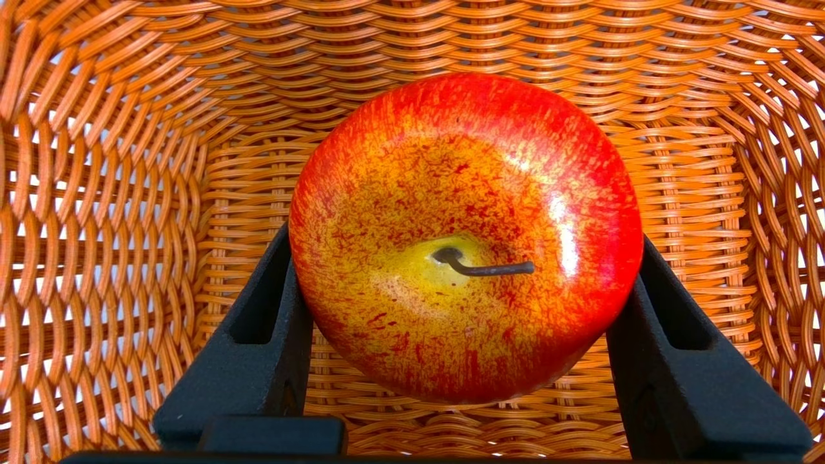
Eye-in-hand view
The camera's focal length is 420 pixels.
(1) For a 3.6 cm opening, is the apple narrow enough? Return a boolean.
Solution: False
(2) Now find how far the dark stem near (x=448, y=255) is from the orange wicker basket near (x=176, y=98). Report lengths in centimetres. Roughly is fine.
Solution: About 13 cm, straight-line.
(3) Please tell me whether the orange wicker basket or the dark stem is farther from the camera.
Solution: It would be the orange wicker basket.
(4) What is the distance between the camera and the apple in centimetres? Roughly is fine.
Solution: It's roughly 8 cm from the lens.
